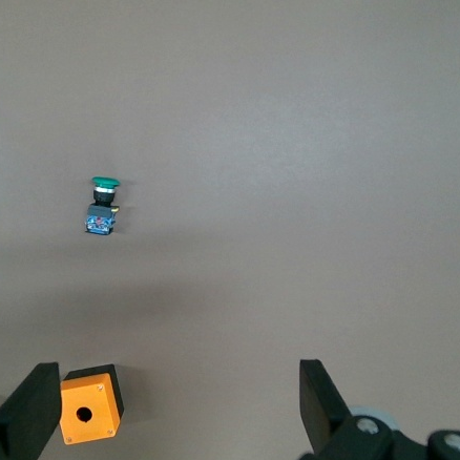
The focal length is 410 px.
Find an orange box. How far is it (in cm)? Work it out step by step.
Position in the image: (89, 391)
Opposite edges: (83, 370), (95, 439)
Size in the image = √((95 − 83)² + (439 − 370)²) = 70 px
Actual size ≈ 9.6 cm
Depth = focal length × actual size / size in the image = 410 × 9.6 / 70 = 56.2 cm
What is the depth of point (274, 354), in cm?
61.1
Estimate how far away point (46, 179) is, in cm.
58.9
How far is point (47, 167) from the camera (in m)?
0.59
